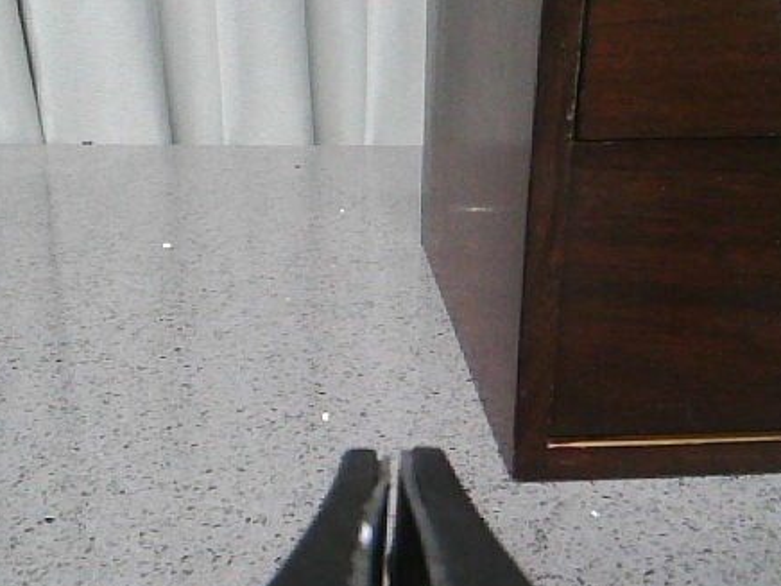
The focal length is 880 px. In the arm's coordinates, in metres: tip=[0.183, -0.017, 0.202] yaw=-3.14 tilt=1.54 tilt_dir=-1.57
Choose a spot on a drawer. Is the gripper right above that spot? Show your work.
Drawer: pixel (715, 13)
Going straight down, the gripper lands: below the image
Error right in the image ≈ 0.091 m
Error up in the image ≈ 0.160 m
Image right, in the arm's axes = (cos(yaw), sin(yaw)) = (cos(-3.14), sin(-3.14)) = (-1.000, -0.002)
Image up, in the arm's axes = (-sin(yaw), cos(yaw)) = (0.002, -1.000)
Move = error right · image right + error up · image up = 0.091 · (-1.000, -0.002) + 0.160 · (0.002, -1.000) = (-0.091, -0.160) m
Goal = tip + move = (0.183, -0.017) + (-0.091, -0.160) = (0.092, -0.177) m
Distance to move = √((-0.091)² + (-0.160)²) = 0.184 m
Lined up (within 0.02 m)? 0.184 ≥ 0.02, so no
